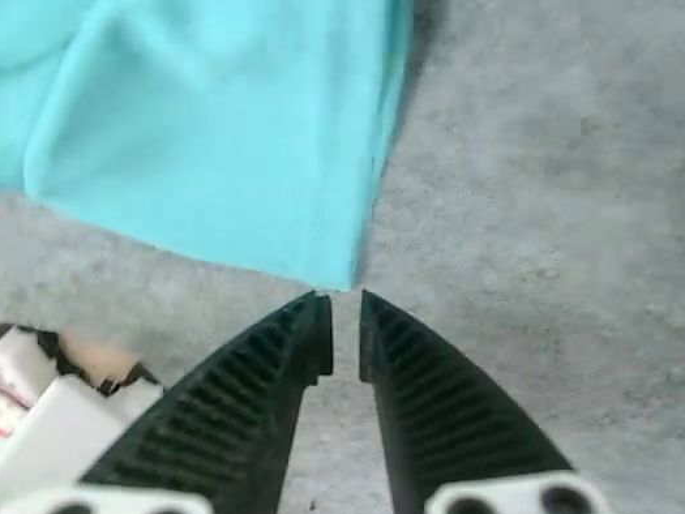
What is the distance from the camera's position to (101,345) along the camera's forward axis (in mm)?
243

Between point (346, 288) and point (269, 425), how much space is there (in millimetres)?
100

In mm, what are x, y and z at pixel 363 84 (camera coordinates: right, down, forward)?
(5, -44, 150)

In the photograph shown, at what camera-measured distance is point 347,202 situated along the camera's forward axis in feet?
0.57

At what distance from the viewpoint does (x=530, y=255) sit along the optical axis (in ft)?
0.56

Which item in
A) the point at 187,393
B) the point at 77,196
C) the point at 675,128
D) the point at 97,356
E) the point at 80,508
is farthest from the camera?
the point at 97,356

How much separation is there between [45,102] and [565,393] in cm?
18.8

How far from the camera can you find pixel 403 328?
0.12m

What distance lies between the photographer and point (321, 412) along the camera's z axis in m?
0.24

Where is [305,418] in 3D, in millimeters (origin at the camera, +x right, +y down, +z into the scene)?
(-14, 64, 240)

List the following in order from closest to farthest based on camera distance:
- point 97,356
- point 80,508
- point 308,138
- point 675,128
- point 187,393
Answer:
point 80,508 → point 187,393 → point 675,128 → point 308,138 → point 97,356

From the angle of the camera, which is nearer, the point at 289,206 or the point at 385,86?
the point at 385,86

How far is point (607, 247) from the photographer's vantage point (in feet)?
0.53

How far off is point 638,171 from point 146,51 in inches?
5.20

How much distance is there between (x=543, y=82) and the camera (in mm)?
139

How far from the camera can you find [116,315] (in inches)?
9.01

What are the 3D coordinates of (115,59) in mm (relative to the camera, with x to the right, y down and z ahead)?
(-62, -54, 163)

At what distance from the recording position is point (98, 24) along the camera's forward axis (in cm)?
15.8

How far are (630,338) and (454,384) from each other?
10.4cm

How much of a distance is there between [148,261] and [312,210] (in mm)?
67

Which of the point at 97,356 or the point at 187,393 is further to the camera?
the point at 97,356

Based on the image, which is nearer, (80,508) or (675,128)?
(80,508)

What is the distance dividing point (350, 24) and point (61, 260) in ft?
0.46
